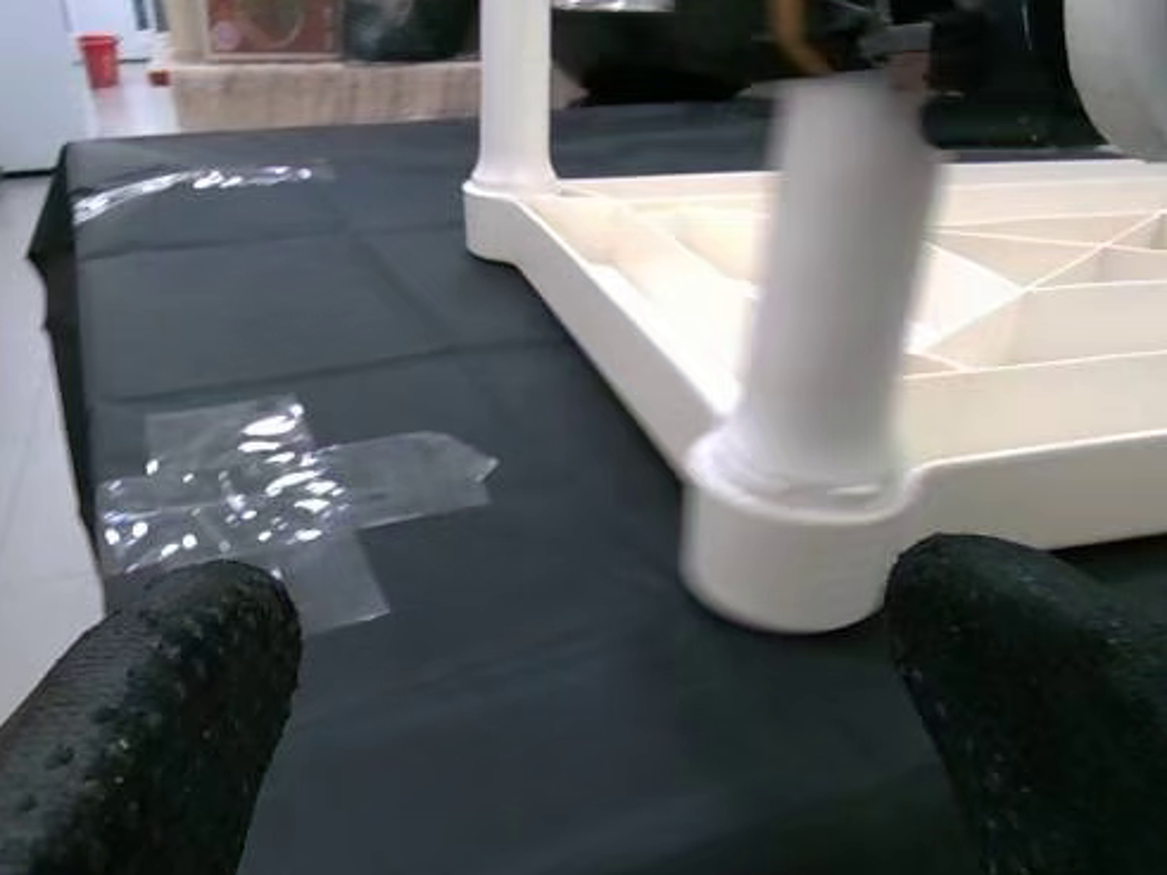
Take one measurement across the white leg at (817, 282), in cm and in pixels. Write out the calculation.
Real size: about 13.4 cm
Edges: (781, 626), (839, 77)
Apparent size = sqrt((839 - 781)^2 + (626 - 77)^2) = 552 px
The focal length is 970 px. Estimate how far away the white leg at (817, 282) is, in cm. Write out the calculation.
Distance from the camera = focal length * real size / apparent size = 970 * 13.4 / 552 = 23.5 cm
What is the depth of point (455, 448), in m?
0.35
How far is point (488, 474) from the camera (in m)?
0.33
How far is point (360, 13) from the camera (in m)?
1.27
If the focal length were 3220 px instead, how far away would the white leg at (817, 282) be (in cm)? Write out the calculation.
Distance from the camera = focal length * real size / apparent size = 3220 * 13.4 / 552 = 78.2 cm
